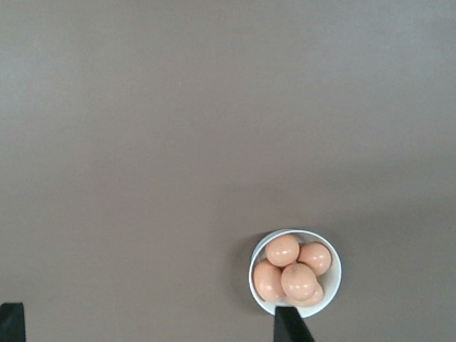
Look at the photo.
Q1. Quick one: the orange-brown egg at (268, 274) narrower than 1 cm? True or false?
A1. false

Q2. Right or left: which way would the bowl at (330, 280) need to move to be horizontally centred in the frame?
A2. left

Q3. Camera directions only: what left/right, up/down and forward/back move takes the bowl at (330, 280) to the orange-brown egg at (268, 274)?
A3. left 8.0 cm, up 0.8 cm, back 0.3 cm

